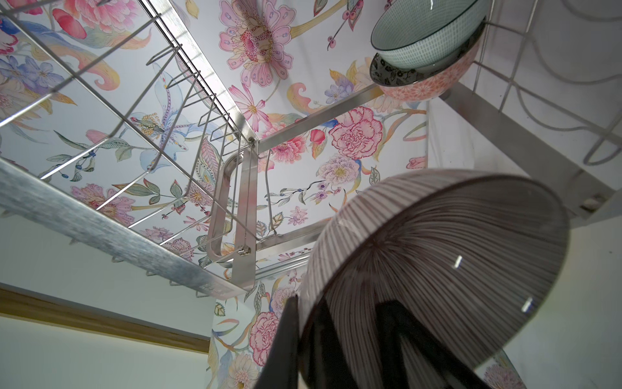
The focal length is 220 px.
**Estimate depth: the spot at pixel x=295, y=193.**
26.8 in.

**Please compare the spot at pixel x=167, y=212 and the spot at pixel x=535, y=16 and say which is nearer to the camera.**
The spot at pixel x=535, y=16.

**How far is the spot at pixel x=295, y=193 located from the spot at pixel x=154, y=349?**
73.6 in.

**Quick one: depth of the spot at pixel x=350, y=168?**
25.0 in.

